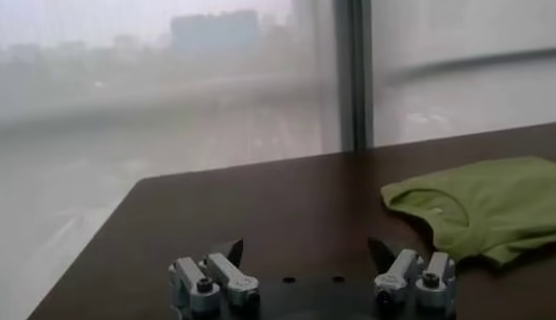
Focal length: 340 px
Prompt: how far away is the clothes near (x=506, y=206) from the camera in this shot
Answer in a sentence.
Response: The depth is 18.8 in.

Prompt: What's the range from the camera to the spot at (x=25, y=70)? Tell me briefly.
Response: Around 32.8 in.

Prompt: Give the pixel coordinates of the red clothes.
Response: No red clothes in view, so I can't say.

